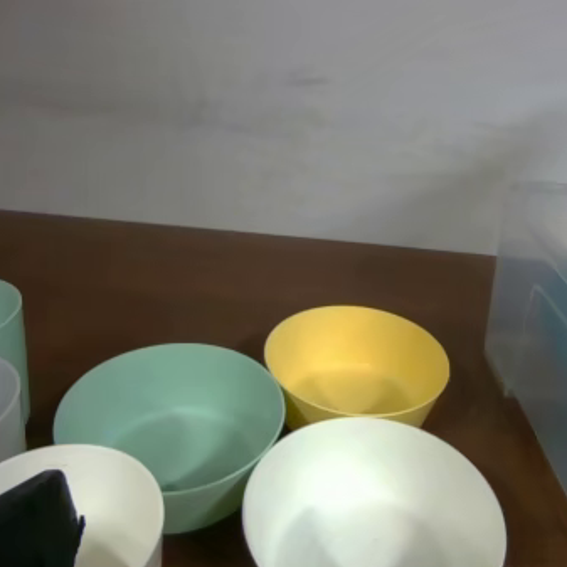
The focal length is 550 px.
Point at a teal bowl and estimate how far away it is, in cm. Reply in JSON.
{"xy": [179, 404], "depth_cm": 34.8}
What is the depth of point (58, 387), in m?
0.370
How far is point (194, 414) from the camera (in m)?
0.348
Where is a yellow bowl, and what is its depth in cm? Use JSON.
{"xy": [359, 364], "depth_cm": 40.9}
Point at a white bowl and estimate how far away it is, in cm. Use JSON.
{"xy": [377, 524], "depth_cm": 28.9}
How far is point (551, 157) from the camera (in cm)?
57.7
